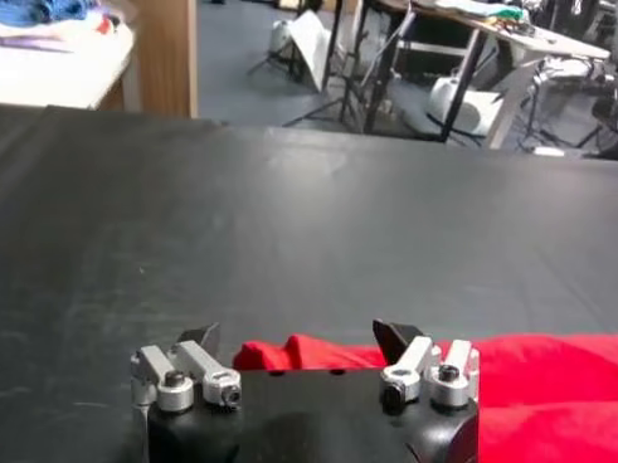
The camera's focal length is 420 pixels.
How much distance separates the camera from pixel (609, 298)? Roughly 40.7 cm from the viewpoint.
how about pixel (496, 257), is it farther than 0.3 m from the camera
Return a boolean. True
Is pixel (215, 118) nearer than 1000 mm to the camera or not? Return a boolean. False
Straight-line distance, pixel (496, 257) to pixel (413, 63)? I'd say 375.5 cm.
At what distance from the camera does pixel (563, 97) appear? 366.6 cm from the camera.
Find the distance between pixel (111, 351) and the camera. Pixel (111, 351) sits about 26.2 cm away.
